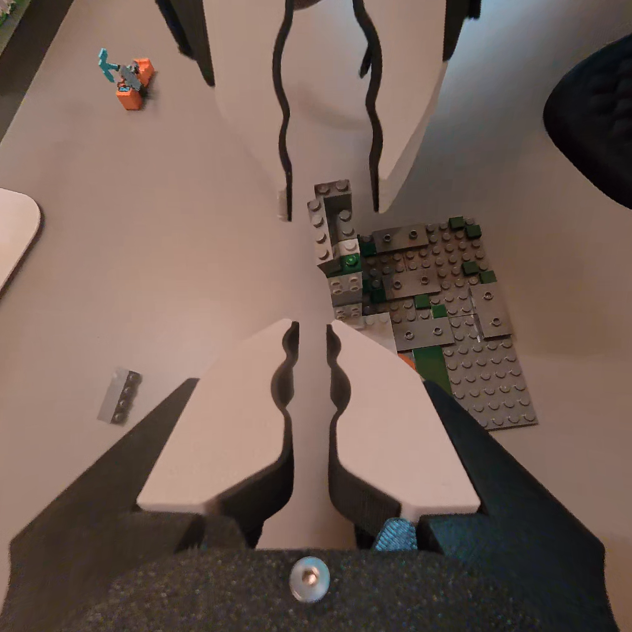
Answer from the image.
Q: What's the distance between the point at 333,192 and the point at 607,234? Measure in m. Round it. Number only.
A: 0.18
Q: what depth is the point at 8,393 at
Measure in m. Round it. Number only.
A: 0.21
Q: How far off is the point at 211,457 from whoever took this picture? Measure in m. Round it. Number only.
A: 0.07
